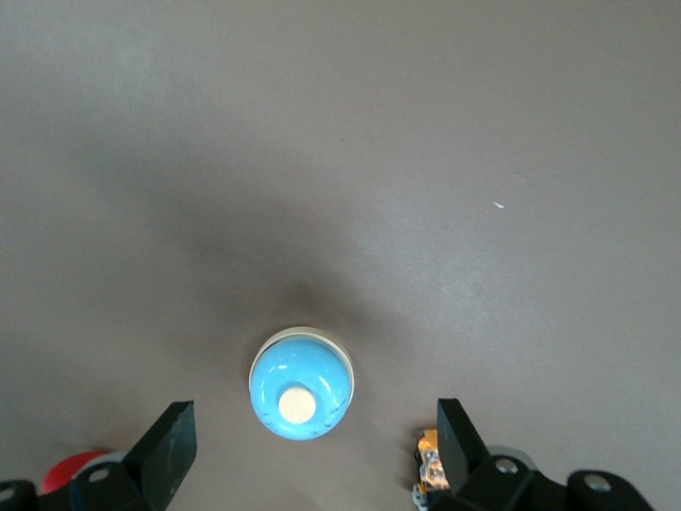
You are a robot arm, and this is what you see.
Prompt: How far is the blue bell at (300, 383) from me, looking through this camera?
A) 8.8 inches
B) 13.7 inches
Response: A)

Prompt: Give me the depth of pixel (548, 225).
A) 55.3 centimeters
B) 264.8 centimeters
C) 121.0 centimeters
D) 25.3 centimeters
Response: D)

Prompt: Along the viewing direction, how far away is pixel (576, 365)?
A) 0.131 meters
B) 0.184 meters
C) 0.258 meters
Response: C)

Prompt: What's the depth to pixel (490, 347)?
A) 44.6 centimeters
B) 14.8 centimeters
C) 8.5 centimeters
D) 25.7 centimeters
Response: D)

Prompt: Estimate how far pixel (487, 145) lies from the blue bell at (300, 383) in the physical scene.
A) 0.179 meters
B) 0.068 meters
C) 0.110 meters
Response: A)

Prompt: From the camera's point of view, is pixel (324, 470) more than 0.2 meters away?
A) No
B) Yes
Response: B)

